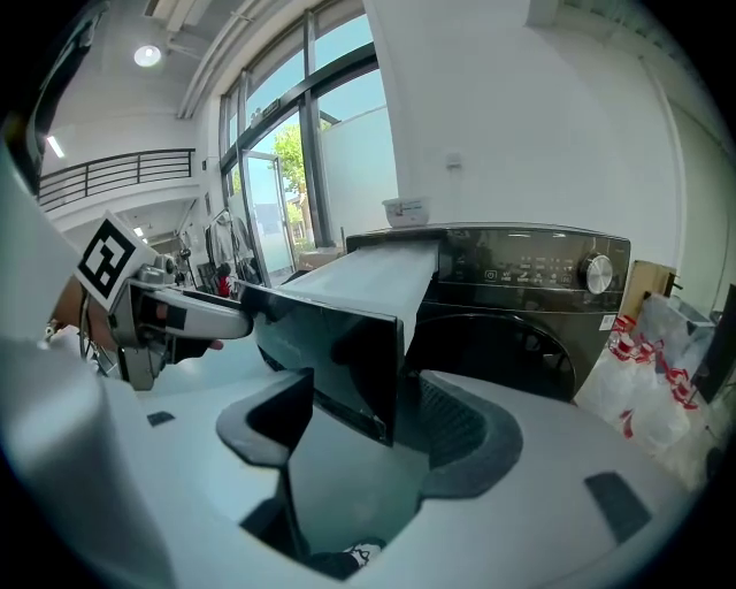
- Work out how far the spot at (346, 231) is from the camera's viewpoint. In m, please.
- About 1.69m
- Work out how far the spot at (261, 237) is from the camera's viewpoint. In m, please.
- About 2.59m
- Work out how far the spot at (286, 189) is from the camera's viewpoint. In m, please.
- About 2.67m
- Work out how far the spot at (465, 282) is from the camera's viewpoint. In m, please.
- About 0.27m
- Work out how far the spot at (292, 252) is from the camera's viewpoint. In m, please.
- About 3.09m
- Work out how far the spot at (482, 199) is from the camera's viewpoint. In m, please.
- About 0.84m
